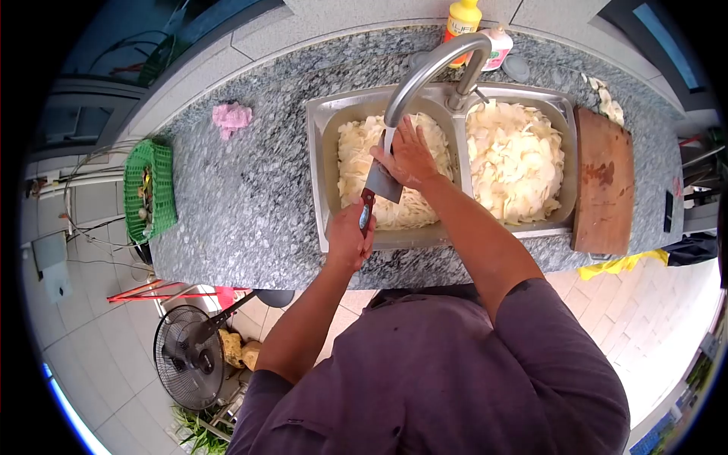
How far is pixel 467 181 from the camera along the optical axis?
53.3 centimetres

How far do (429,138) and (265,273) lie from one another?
0.613 metres

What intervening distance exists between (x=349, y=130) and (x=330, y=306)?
501 mm

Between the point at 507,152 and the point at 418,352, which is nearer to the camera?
the point at 418,352

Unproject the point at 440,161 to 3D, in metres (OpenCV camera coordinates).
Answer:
(0.169, -0.210, 0.607)

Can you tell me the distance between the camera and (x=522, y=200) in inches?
20.99

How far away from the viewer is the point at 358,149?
1.997ft

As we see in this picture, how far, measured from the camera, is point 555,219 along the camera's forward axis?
533 mm

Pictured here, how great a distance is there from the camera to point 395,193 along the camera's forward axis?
469 mm

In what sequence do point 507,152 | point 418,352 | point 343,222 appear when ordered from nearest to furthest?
point 418,352
point 343,222
point 507,152

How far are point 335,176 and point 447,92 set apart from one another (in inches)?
14.87

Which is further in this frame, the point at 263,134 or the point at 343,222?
the point at 263,134

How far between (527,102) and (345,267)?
64.4cm

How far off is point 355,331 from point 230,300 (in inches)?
62.29

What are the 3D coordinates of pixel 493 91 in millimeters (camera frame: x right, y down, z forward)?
(277, -354, 436)

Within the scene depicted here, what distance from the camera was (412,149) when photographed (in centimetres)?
45.0

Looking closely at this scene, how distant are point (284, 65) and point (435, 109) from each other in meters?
0.435

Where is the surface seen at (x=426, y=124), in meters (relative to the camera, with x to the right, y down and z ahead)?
(0.139, -0.326, 0.612)

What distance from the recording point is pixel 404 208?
1.985 feet

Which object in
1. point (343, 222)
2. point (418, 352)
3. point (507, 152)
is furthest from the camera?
point (507, 152)

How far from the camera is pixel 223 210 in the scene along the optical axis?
0.603 metres

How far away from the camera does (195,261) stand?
67.6 centimetres

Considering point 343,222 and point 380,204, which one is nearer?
point 343,222
